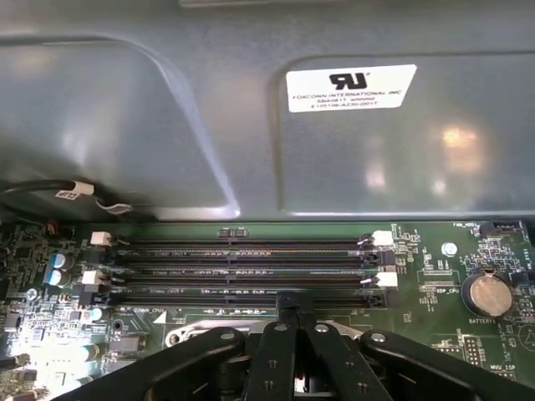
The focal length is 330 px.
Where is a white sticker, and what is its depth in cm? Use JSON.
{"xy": [372, 87], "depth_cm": 8.1}
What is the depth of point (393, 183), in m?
0.14
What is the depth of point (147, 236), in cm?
18.8
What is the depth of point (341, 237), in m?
0.18
